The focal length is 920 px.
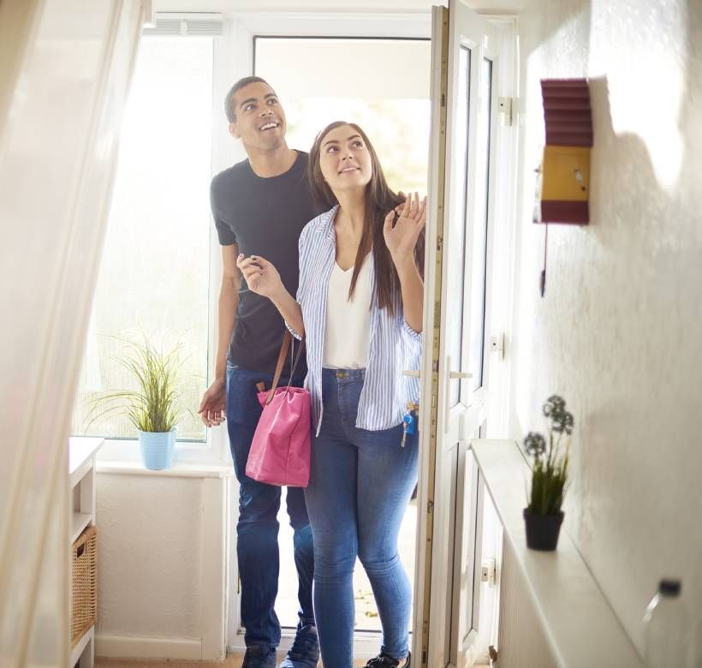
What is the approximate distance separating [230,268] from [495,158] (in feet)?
3.23

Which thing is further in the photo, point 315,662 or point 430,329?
point 315,662

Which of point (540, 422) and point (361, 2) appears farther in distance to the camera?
point (361, 2)

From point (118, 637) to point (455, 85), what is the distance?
226 cm

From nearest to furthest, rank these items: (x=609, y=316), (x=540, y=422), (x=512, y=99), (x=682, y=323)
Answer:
(x=682, y=323)
(x=609, y=316)
(x=540, y=422)
(x=512, y=99)

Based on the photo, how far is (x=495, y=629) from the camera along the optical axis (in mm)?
3127

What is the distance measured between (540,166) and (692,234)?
0.87 meters

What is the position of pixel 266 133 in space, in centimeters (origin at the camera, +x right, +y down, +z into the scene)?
(-29, -69, 314)

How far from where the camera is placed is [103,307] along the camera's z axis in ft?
10.9

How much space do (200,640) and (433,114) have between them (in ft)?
6.71

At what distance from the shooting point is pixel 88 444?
3.12m

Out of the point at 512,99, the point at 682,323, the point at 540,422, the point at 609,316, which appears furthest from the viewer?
the point at 512,99

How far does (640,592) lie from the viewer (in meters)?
1.44

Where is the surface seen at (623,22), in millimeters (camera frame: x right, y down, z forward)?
(473, -540, 1590)

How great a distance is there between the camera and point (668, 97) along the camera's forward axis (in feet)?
4.35

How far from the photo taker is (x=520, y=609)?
2.46 metres

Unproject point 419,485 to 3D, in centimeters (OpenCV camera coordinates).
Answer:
(19, 43, 262)

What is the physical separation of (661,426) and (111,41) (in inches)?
41.2

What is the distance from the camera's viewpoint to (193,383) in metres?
3.33

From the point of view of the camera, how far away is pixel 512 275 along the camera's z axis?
9.98ft

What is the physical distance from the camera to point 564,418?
181 cm

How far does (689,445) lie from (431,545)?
4.93ft
